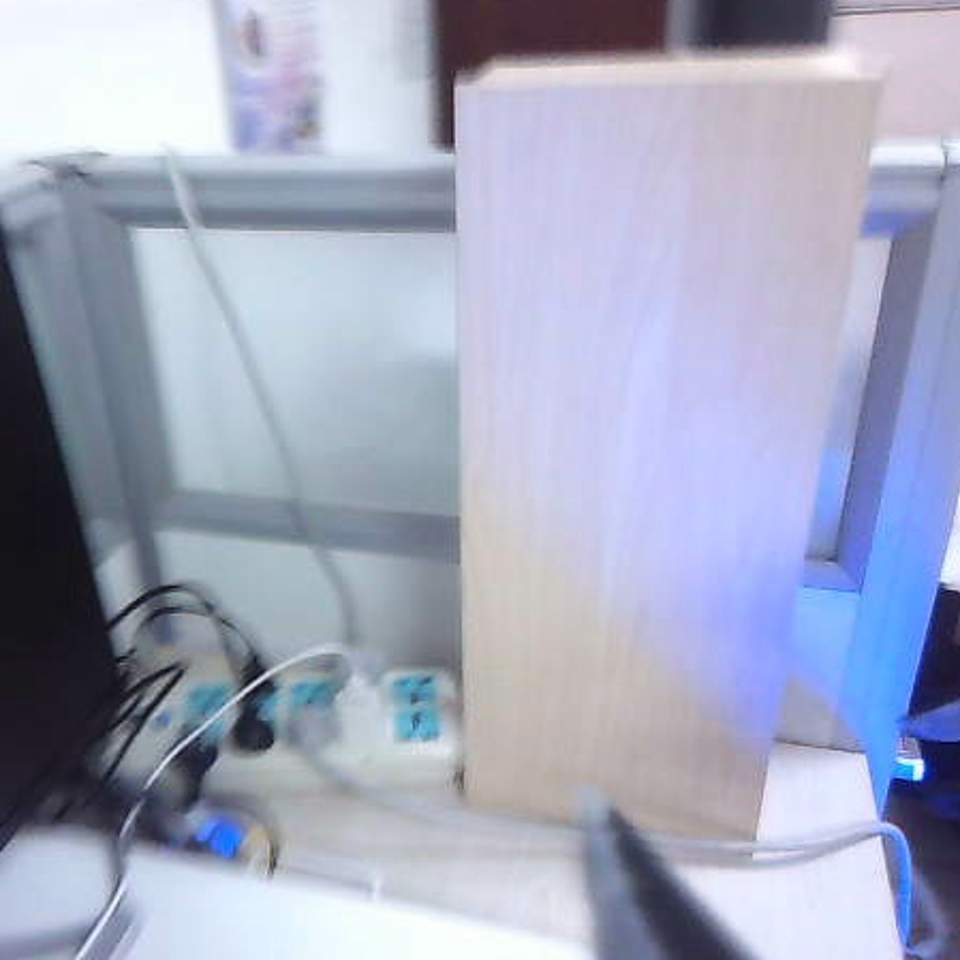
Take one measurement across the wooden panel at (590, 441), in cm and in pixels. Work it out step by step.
Physical span ≈ 19.9 cm
Edges: (460, 441), (824, 441)
Span in pixels = 824 - 460 = 364 px
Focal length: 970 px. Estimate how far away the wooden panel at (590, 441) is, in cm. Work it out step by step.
Depth = focal length * physical span / span in pixels = 970 * 19.9 / 364 = 53.0 cm
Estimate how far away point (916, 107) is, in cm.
173.3
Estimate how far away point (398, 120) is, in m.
1.51
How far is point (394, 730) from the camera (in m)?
0.75
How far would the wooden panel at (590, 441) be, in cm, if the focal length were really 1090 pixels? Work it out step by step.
Depth = focal length * physical span / span in pixels = 1090 * 19.9 / 364 = 59.6 cm
